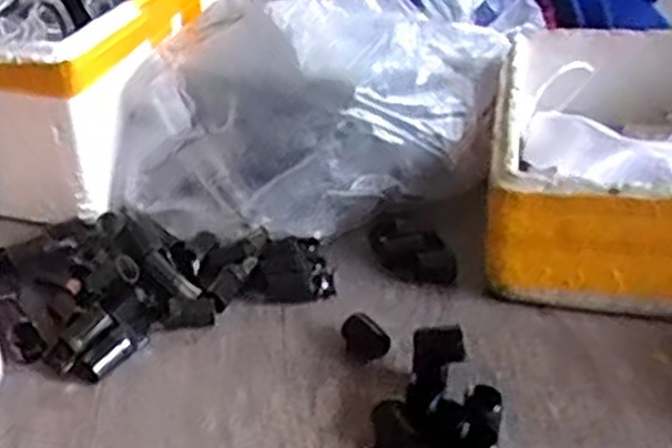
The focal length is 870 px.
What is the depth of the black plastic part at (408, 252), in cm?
66.6
